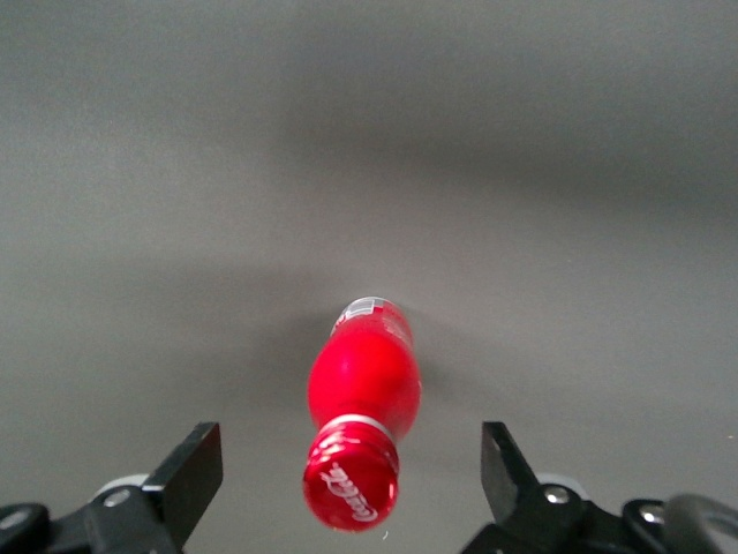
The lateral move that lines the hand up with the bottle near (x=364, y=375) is 6 mm to the right.
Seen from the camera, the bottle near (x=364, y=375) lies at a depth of 173 mm.
